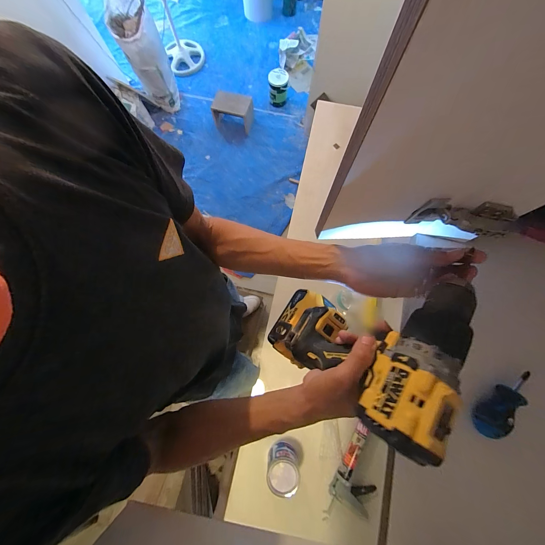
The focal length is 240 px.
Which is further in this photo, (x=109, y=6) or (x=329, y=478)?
(x=109, y=6)

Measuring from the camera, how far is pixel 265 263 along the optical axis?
1.197ft

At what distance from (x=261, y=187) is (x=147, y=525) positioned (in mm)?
2105

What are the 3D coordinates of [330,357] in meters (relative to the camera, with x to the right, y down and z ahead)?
(0.073, 0.107, 0.306)

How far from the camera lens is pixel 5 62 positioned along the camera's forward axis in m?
0.145

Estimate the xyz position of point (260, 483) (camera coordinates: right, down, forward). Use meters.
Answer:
(-0.051, 0.896, 1.033)

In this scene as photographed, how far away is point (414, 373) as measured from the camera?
0.695 ft

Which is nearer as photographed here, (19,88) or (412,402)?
(19,88)

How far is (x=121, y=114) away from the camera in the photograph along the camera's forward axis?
0.649 feet

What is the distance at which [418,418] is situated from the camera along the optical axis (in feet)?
0.641

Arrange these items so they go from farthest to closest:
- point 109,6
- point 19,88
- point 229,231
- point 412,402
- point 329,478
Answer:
point 109,6 > point 329,478 > point 229,231 > point 412,402 > point 19,88

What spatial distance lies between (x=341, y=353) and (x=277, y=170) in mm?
2126

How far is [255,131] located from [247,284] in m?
1.427

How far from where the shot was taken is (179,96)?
7.465 feet

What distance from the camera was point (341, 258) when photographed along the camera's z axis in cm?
31.7

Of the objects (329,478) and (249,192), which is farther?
(249,192)

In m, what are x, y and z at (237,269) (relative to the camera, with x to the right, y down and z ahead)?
(-0.058, -0.006, 0.398)

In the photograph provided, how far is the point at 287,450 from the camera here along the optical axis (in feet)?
2.694

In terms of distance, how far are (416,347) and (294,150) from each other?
7.432ft

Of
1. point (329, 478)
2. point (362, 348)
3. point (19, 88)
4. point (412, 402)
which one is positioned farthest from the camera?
point (329, 478)

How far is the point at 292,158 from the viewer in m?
2.157

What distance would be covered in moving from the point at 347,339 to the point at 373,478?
896 mm

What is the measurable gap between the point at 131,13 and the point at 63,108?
2.657m
